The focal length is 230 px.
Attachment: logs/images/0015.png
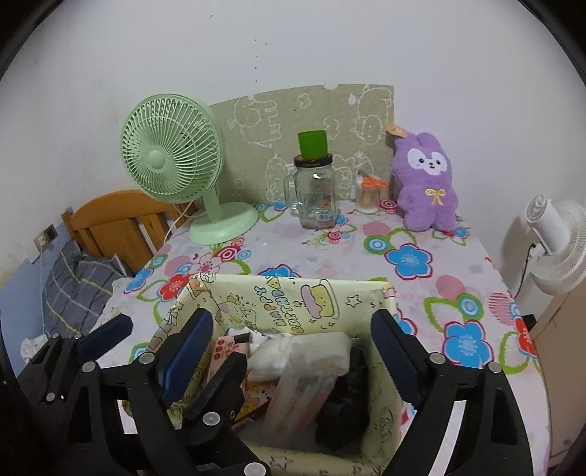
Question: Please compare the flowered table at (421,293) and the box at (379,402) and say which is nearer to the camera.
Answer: the box

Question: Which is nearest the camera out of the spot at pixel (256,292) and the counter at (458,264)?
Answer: the spot at pixel (256,292)

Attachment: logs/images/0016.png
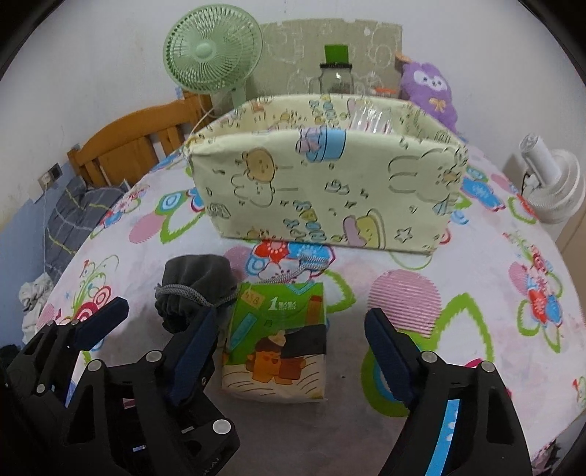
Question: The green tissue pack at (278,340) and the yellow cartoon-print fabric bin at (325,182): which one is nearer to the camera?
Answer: the green tissue pack

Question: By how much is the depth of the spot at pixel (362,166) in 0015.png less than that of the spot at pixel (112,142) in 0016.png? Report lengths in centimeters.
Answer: 15.3 cm

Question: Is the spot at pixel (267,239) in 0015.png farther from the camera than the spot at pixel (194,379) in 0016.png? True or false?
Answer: true

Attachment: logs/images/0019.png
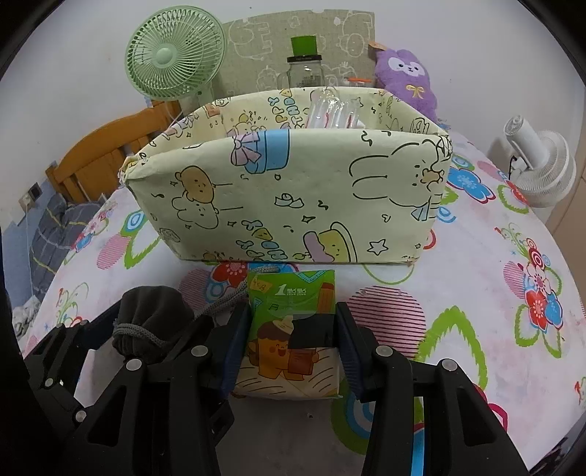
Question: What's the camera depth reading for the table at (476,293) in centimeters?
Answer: 12.5 cm

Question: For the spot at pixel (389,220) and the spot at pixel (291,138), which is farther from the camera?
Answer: the spot at pixel (389,220)

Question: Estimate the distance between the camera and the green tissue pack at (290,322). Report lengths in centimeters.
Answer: 10.4 cm

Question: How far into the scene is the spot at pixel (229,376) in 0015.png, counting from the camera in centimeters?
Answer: 9.3 cm

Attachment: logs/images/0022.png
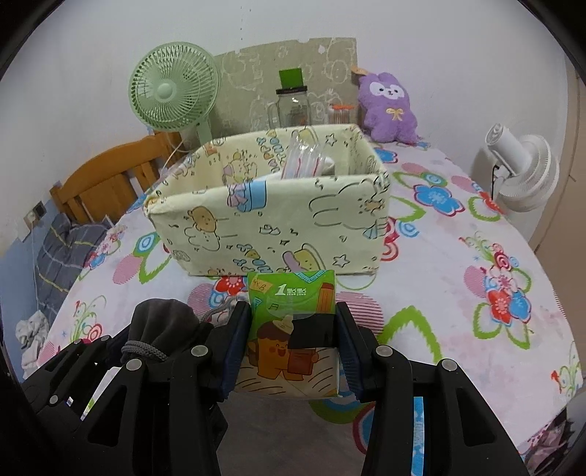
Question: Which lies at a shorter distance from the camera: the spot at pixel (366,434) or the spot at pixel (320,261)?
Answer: the spot at pixel (366,434)

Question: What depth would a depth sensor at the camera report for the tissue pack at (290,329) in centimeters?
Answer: 10.3 cm

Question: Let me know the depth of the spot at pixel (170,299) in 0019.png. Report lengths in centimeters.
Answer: 12.1 cm

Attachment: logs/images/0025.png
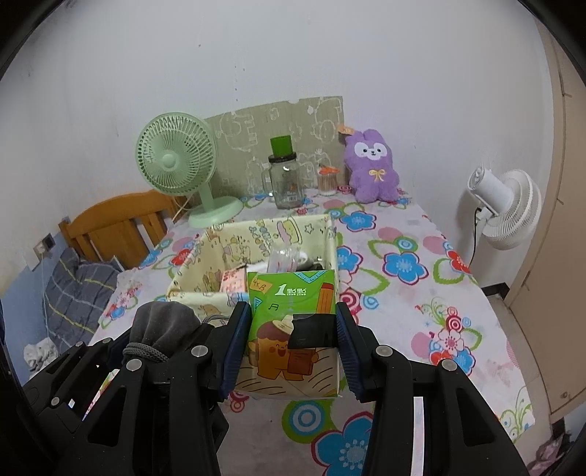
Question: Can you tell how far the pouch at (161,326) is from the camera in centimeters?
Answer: 10.6 cm

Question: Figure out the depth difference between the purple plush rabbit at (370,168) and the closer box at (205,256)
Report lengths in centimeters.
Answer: 20.2 cm

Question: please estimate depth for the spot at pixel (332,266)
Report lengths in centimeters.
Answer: 23.1 cm

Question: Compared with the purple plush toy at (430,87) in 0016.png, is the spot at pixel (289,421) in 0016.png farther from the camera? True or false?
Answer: false

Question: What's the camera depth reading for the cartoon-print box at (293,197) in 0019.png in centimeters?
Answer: 11.4 cm

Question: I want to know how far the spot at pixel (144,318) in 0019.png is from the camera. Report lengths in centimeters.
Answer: 11.1 cm

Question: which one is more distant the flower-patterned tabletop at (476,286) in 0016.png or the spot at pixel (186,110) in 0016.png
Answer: the spot at pixel (186,110) in 0016.png

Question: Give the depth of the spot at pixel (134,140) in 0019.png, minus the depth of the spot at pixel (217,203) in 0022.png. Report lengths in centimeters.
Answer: 41.1 cm

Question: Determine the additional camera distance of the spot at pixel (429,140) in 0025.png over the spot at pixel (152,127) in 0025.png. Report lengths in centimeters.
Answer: 17.5 cm

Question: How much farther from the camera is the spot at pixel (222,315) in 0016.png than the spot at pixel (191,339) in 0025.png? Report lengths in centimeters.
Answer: 3.4 cm

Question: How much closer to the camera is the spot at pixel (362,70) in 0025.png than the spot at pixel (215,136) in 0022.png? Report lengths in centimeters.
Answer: 14.3 cm

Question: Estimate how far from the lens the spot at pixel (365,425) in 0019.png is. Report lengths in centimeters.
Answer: 8.8 cm

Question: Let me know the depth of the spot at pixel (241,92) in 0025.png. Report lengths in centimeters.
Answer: 52.6 cm

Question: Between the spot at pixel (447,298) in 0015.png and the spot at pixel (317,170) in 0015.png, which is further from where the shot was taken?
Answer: the spot at pixel (317,170) in 0015.png

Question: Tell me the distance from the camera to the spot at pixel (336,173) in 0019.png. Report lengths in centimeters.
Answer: 10.1 cm

